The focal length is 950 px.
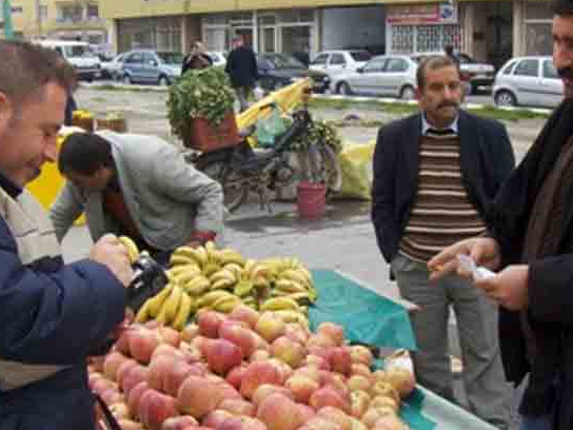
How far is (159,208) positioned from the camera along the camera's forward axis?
5148 mm

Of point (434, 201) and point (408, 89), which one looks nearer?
point (434, 201)

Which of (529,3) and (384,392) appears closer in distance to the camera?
(384,392)

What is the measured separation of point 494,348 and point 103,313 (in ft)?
10.6

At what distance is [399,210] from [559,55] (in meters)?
2.37

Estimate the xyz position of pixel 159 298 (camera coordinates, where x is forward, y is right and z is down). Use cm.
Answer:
(416, -56, 37)

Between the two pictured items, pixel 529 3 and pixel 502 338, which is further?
pixel 529 3

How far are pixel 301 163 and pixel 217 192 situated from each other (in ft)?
22.5

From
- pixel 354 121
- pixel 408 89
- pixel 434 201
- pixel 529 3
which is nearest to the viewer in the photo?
pixel 434 201

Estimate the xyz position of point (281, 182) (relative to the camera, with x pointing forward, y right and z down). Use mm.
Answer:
(12187, -60, -413)

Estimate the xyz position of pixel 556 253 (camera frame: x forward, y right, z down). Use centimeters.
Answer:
(264, 76, 11)

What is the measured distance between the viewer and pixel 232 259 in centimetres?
459

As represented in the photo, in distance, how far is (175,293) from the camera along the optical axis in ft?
13.7

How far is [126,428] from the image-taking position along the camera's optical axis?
312 centimetres

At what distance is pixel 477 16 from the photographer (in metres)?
37.7

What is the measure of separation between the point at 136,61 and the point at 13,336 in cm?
3956

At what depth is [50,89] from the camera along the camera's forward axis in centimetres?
227

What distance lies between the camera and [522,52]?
35642 millimetres

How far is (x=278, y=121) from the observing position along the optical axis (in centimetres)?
1202

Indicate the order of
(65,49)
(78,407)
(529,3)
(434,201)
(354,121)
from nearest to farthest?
(78,407) → (434,201) → (354,121) → (529,3) → (65,49)

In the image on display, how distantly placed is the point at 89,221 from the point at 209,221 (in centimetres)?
67

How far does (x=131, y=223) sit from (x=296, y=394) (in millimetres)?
2545

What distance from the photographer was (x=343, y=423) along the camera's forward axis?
2654mm
